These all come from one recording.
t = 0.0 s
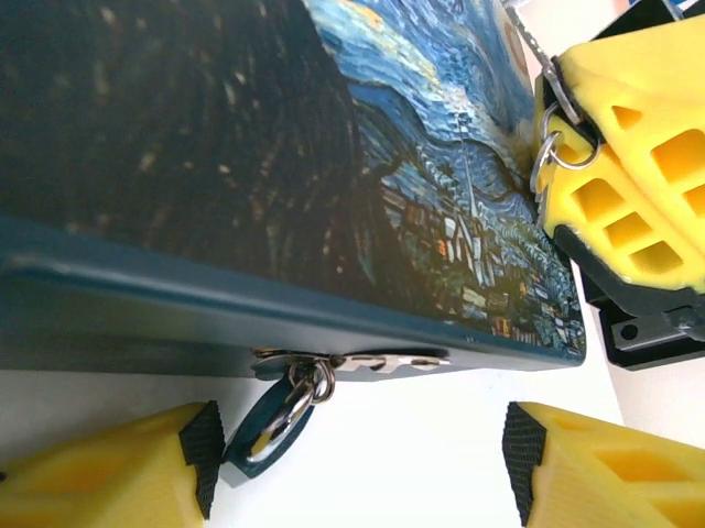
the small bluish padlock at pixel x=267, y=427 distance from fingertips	0.020 m
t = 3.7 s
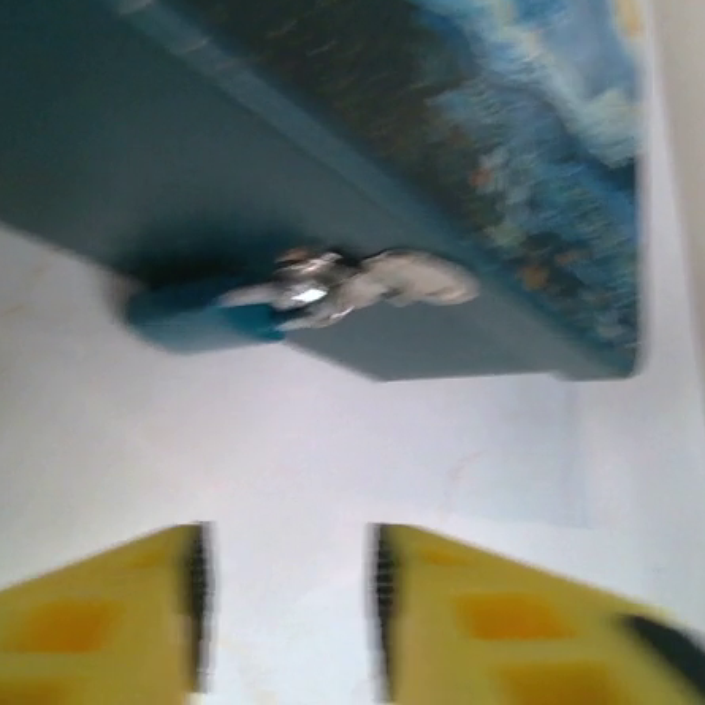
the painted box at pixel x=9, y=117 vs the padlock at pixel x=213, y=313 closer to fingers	the padlock
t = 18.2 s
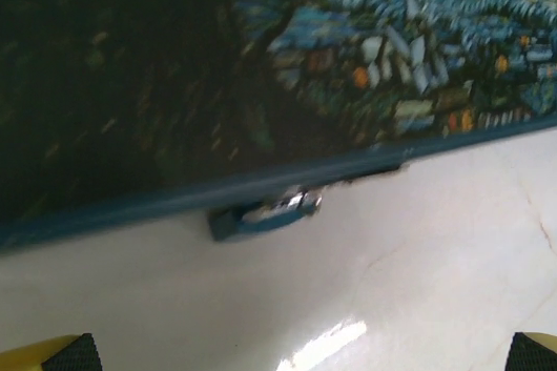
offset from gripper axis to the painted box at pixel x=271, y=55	0.005 m left and 0.065 m up
